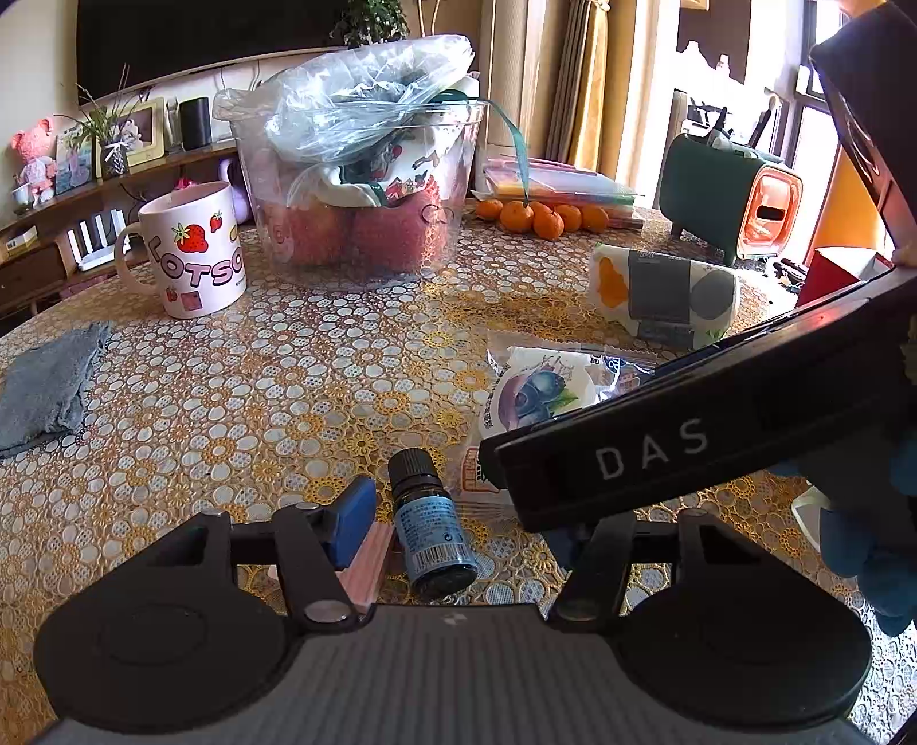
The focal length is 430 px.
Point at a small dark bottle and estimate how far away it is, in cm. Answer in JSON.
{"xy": [441, 562], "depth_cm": 13.7}
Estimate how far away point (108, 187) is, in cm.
106.5
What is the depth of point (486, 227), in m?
0.463
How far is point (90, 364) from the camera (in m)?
0.240
